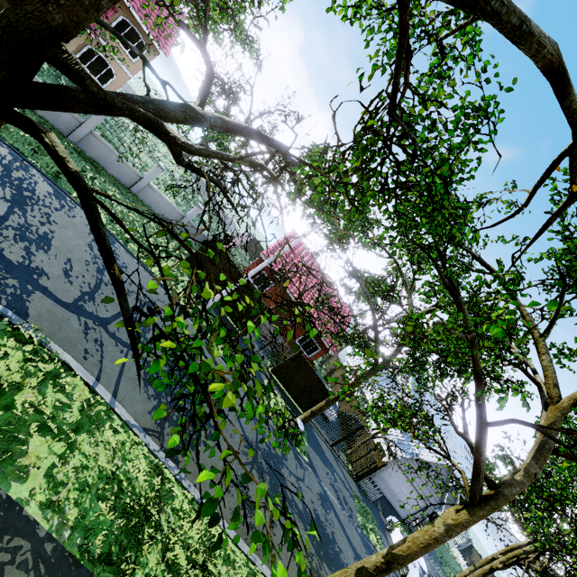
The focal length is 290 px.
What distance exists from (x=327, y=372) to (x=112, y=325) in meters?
31.3

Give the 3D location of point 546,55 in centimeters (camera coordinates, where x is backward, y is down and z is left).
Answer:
(-352, -284, -315)

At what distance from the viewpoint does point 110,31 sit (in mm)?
11008

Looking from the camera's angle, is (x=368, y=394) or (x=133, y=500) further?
(x=368, y=394)

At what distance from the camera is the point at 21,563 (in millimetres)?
4406

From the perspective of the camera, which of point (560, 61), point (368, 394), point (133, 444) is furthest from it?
point (368, 394)

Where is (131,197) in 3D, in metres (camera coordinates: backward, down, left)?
(-17.03, -5.35, 9.29)

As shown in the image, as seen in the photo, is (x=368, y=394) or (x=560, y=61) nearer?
(x=560, y=61)

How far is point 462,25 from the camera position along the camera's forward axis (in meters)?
4.55

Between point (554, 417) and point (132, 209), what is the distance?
1072 centimetres

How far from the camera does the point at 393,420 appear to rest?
1040 centimetres

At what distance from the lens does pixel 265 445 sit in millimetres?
13242

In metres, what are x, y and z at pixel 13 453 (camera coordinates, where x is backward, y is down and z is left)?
(-5.16, 2.95, 4.93)

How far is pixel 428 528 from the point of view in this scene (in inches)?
291

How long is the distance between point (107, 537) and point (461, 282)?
18.0 metres

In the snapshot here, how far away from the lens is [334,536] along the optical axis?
1370 centimetres

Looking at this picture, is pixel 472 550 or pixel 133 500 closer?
pixel 133 500

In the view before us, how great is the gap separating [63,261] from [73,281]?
0.78 meters

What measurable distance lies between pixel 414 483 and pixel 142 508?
947 inches

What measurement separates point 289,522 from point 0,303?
8163mm

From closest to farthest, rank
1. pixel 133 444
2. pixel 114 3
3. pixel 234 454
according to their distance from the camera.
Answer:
1. pixel 234 454
2. pixel 114 3
3. pixel 133 444

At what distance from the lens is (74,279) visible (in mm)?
9164

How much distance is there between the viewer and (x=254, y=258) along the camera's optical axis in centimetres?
4103
